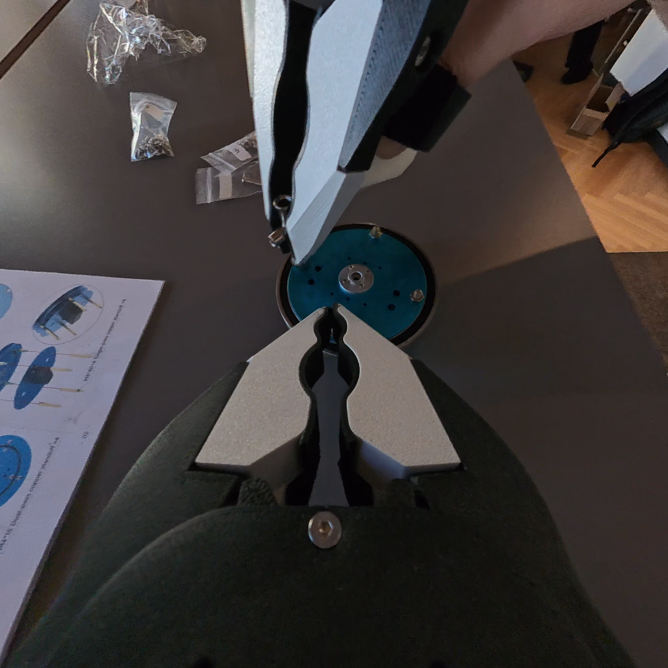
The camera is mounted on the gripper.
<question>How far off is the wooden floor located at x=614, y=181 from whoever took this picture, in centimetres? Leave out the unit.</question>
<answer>184.2</answer>
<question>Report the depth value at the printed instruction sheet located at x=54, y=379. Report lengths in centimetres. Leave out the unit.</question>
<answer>17.2</answer>
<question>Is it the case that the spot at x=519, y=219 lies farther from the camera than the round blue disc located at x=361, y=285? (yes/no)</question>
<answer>Yes.</answer>
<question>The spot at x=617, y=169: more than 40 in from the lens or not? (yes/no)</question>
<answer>Yes.</answer>
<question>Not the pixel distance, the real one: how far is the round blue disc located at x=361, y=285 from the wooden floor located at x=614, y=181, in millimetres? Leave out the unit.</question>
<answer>2667</answer>
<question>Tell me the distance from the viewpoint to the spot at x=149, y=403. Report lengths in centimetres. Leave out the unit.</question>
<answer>16.5</answer>
